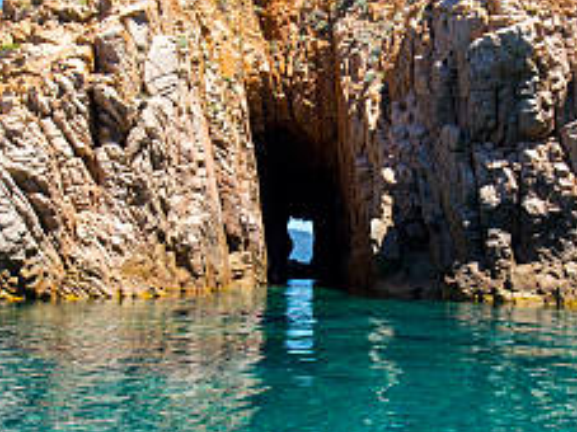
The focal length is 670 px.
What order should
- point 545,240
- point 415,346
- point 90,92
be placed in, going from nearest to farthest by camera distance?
point 415,346 → point 545,240 → point 90,92

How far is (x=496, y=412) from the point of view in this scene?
1078cm

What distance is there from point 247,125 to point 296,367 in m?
35.9

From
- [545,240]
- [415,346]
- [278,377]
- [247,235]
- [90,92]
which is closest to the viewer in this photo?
[278,377]

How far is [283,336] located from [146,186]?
19.3m

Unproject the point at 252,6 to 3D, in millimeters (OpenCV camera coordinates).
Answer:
(-2608, -17170, 55073)

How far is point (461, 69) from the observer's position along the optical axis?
112 ft

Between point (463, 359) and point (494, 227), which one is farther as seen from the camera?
point (494, 227)

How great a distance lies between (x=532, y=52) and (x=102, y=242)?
937 inches

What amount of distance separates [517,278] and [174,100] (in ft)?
72.2

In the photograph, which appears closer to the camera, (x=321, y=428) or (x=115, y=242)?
(x=321, y=428)

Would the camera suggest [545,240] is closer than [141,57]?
Yes

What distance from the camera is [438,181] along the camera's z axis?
3564 cm

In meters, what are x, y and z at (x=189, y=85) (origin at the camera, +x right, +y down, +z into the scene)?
(-5.85, -8.08, 41.87)

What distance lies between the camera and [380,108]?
3991 centimetres

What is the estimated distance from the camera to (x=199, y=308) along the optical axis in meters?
29.3

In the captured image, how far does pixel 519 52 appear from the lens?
3187 centimetres

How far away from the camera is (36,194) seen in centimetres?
3373

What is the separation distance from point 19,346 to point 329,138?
35556 millimetres

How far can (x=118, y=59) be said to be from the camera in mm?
38162

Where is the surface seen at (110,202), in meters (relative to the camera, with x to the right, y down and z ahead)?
(-9.19, -0.76, 36.50)

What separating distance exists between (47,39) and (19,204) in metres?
11.5

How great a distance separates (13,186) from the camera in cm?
3317
